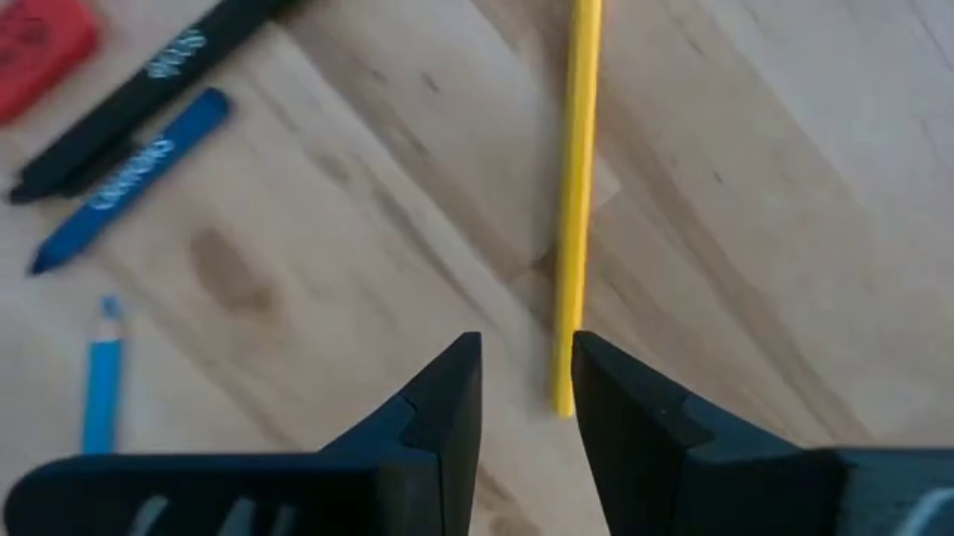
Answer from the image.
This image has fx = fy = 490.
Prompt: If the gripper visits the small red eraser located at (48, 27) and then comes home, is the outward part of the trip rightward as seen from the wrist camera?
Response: no

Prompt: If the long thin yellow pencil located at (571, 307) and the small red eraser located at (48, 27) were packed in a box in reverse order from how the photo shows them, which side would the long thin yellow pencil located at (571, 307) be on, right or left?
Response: left

